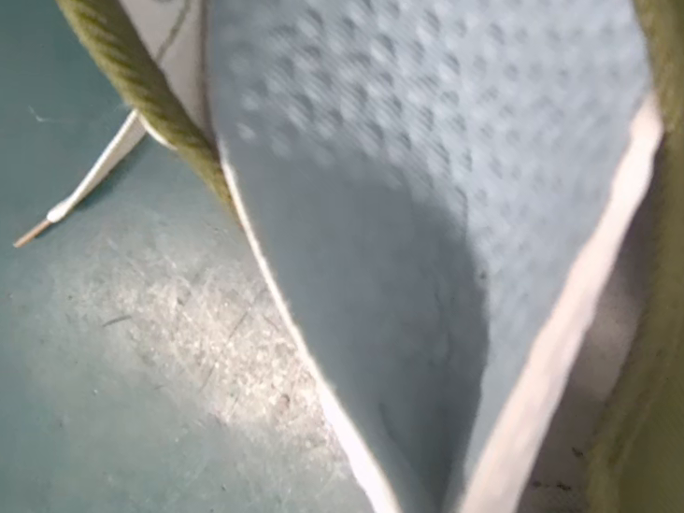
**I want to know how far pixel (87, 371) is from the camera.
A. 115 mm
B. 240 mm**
B

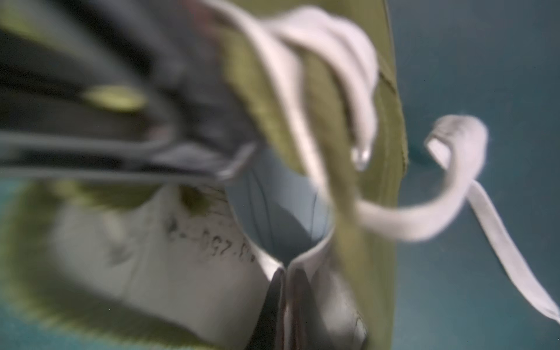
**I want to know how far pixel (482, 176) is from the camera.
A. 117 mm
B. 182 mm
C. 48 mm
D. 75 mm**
A

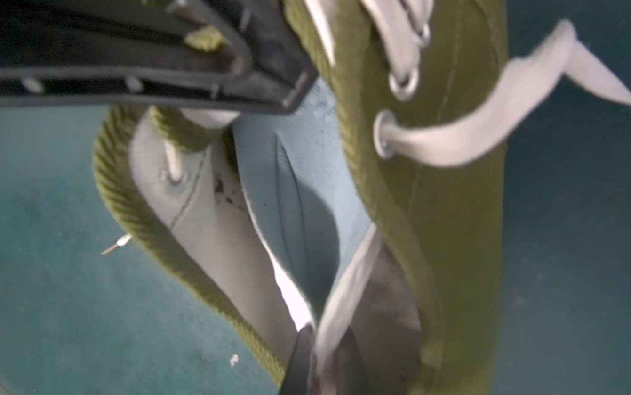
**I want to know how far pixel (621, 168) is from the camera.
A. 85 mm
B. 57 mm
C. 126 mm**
C

